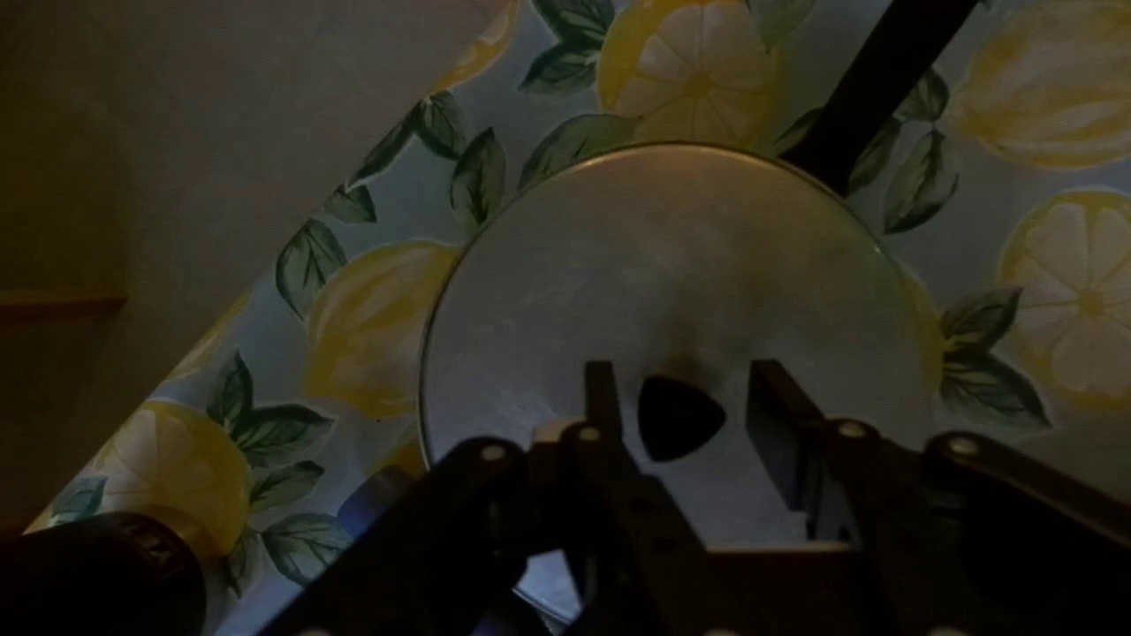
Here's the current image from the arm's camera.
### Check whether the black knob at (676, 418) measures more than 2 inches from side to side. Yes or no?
No.

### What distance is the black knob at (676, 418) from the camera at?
6.9 inches.

